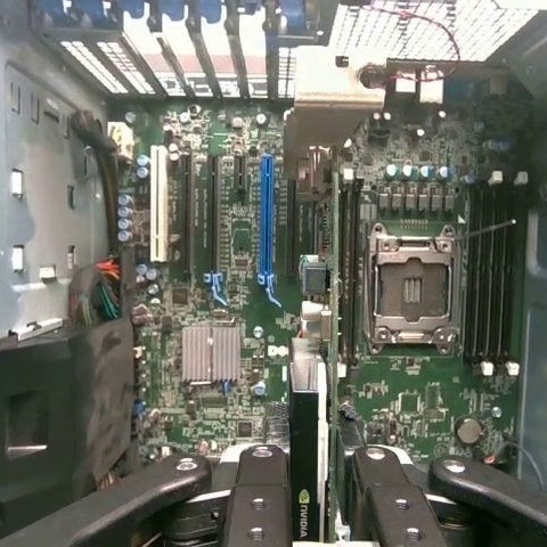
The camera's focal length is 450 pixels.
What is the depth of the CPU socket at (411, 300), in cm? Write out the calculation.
Physical span ≈ 8.3 cm
Opposite edges: (411, 343), (412, 237)
Apparent span = √((412 − 411)² + (343 − 237)²) = 106 px
Distance = focal length × physical span / apparent span = 450 × 8.3 / 106 = 35.2 cm
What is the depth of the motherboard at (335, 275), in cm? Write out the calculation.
Physical span ≈ 30.3 cm
Opposite edges: (136, 281), (521, 270)
Apparent span = √((521 − 136)² + (281 − 270)²) = 385 px
Distance = focal length × physical span / apparent span = 450 × 30.3 / 385 = 35.4 cm
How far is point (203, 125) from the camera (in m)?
0.346
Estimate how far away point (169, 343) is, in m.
0.353
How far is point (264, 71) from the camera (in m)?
0.286
